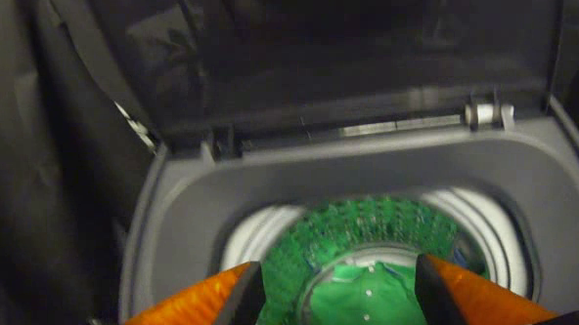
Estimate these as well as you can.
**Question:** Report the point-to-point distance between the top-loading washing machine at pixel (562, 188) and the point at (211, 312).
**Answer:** I'd say 27.4 centimeters.

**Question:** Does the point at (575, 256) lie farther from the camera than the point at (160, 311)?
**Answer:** yes

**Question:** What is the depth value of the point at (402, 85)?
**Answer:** The depth is 25.6 centimeters.

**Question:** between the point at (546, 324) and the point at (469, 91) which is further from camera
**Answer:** I'd go with the point at (469, 91).

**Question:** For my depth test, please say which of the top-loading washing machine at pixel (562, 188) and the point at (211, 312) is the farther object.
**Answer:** It would be the top-loading washing machine at pixel (562, 188).

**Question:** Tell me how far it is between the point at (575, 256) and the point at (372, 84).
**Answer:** 24.9 centimeters or so.

